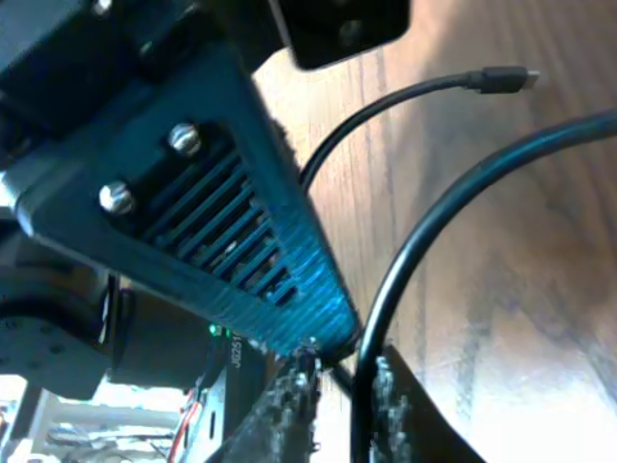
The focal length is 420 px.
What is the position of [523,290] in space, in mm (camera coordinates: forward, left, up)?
(141, -75, -20)

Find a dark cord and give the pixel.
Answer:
(441, 211)

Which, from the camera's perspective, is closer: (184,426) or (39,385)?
(39,385)

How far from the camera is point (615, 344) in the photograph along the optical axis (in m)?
0.113

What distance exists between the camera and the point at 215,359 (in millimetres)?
264

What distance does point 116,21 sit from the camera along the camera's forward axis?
9.2 centimetres

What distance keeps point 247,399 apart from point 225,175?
194 millimetres

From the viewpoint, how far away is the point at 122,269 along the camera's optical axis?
9.8cm

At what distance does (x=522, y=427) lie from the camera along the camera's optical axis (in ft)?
0.421

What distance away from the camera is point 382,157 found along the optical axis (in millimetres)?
233

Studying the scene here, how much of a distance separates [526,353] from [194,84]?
0.129 metres

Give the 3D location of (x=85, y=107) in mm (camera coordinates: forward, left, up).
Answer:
(98, 51, 29)

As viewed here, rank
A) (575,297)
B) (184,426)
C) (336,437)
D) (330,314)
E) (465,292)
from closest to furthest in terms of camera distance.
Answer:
(330,314) → (575,297) → (465,292) → (336,437) → (184,426)

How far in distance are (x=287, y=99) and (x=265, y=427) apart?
35.1cm

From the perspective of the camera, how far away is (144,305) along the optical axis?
25.8cm

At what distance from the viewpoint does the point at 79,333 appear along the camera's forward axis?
222 millimetres

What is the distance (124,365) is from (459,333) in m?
0.191

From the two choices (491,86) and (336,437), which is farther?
(336,437)
